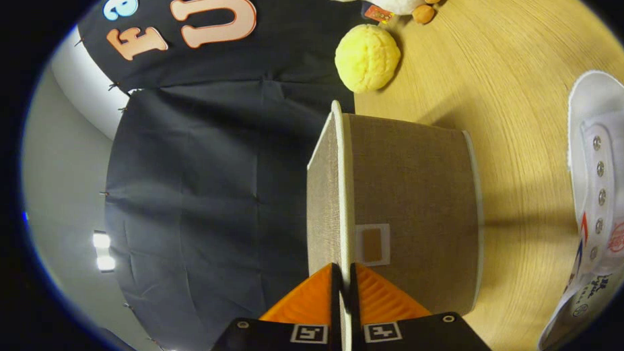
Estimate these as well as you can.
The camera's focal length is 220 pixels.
### Depth to the wooden desk @ column 507, row 77, please. Answer in centimeters. Round it. Answer in a sentence.
As far as I can tell, the wooden desk @ column 507, row 77 is 15 cm from the camera.

### Depth to the yellow bumpy ball @ column 367, row 58, please. Answer in centimeters. Round it. Answer in a sentence.
As far as I can tell, the yellow bumpy ball @ column 367, row 58 is 34 cm from the camera.

### Depth to the spot at pixel column 246, row 307, please. Answer in centimeters. Round it. Answer in a sentence.
As far as I can tell, the spot at pixel column 246, row 307 is 80 cm from the camera.

### Depth to the spot at pixel column 227, row 256, please. Answer in centimeters. Round it. Answer in a sentence.
As far as I can tell, the spot at pixel column 227, row 256 is 84 cm from the camera.

### Depth to the spot at pixel column 514, row 176, please. Answer in centimeters. Round it. Answer in a sentence.
As far as I can tell, the spot at pixel column 514, row 176 is 16 cm from the camera.

